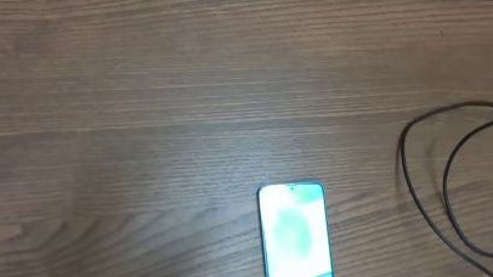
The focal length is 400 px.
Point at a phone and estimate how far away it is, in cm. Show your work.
Pixel: (292, 203)
Edges: (265, 260), (330, 253)
Apparent span = sqrt((330 - 265)^2 + (260 - 253)^2) = 65 px
Physical span ≈ 7.4 cm
Depth = focal length * physical span / apparent span = 400 * 7.4 / 65 = 45.5 cm
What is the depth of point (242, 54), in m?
0.46
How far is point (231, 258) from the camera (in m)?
0.42
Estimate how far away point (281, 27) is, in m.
0.47
